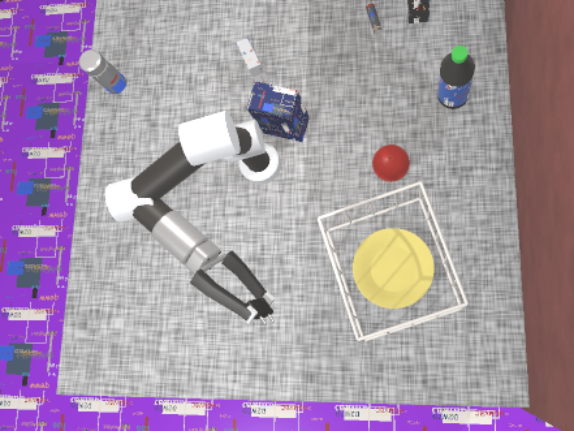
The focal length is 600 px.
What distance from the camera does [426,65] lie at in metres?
1.34

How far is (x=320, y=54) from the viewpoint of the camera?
140.1 centimetres

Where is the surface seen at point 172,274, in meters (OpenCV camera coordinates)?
(-0.258, 0.132, 1.358)

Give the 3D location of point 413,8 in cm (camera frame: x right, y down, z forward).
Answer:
(28.0, -45.8, 131.1)

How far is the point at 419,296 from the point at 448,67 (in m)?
0.46

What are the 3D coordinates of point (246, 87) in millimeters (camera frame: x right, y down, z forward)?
(-95, -302, 1422)

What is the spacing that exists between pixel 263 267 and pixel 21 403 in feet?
4.84

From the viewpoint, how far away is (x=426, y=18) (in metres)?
1.35

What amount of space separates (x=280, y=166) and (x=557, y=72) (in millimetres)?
644

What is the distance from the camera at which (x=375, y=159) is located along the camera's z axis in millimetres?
1256

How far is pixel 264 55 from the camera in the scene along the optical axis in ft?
4.69

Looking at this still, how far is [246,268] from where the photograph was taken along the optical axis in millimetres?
1040

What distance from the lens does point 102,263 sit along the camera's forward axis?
4.589 ft

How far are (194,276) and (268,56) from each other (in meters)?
0.67

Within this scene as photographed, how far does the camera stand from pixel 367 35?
1.39 meters

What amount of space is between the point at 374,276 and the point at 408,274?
0.234ft

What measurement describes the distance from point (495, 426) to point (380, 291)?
3.263 feet

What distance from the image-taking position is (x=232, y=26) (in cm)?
146.5
